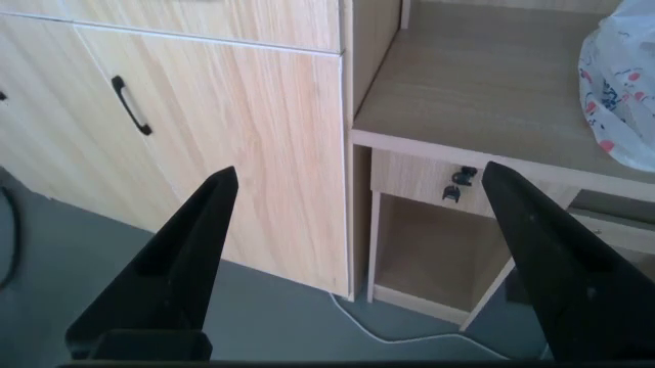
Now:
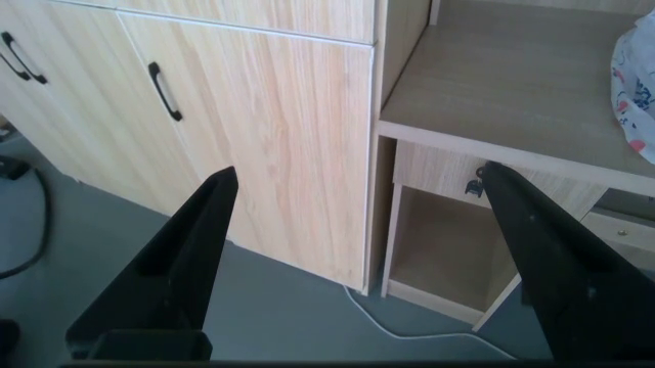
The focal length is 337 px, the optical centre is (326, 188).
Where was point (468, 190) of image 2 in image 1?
[445, 196]
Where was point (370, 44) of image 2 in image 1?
[338, 53]
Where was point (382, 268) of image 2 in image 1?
[366, 274]
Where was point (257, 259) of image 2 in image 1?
[240, 270]
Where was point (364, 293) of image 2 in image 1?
[351, 299]
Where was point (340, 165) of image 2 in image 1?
[316, 174]
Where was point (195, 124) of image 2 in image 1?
[166, 137]
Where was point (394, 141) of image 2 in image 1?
[369, 150]
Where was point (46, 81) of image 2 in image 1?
[5, 97]
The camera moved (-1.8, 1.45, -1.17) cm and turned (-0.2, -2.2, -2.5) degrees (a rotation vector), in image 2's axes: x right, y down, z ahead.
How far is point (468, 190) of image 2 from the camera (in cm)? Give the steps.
Match in image 1: (445, 196)
Lens distortion: small
Without the rotation = (445, 196) rotated by (0.2, 2.2, 2.5) degrees = (459, 200)
Disparity in y = 200 - 190 = 10 px
Pixels from centre = 200 - 188 = 12 px
Depth = (focal length * move down - pixels from centre * move ahead) / disparity = (337 * 1.45 - 12 * (-1.17)) / 10 = (488.65 - (-14.04)) / 10 = 502.69 / 10 = 50.3 cm
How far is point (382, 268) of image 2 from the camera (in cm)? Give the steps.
Match in image 1: (366, 274)
Lens distortion: small
Without the rotation = (366, 274) rotated by (0.2, 2.2, 2.5) degrees = (375, 275)
Disparity in x = 375 - 382 = -7 px, too small to triangulate
Estimated depth ~ 95.4 cm
